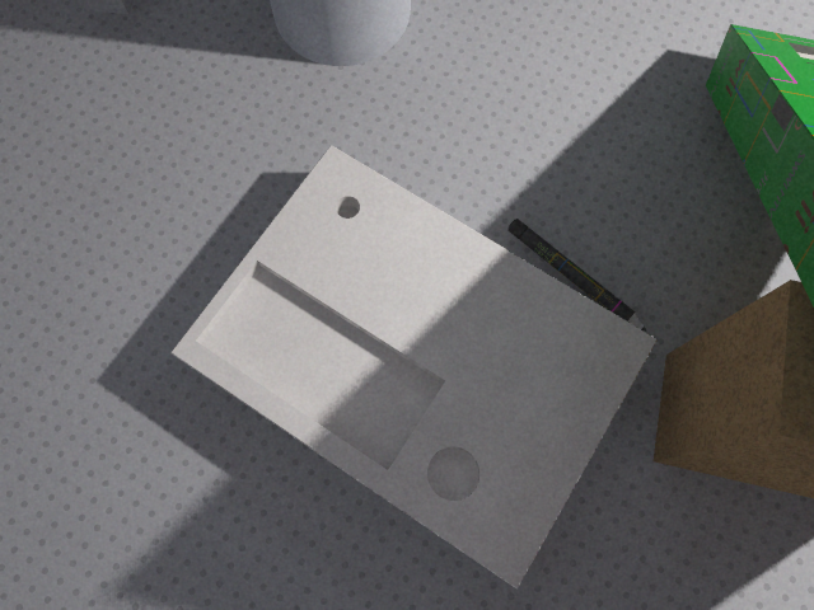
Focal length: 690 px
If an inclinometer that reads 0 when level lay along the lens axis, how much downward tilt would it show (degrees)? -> 73°.
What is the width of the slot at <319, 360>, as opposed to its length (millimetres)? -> 47 millimetres.
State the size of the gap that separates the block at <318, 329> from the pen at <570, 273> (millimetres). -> 9 millimetres.
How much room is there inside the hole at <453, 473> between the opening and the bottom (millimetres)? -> 5 millimetres.
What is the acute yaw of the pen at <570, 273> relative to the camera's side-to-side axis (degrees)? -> 42°.
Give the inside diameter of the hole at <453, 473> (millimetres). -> 23 millimetres.
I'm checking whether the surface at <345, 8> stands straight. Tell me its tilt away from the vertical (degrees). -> 0°.
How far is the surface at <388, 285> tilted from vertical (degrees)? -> 90°.
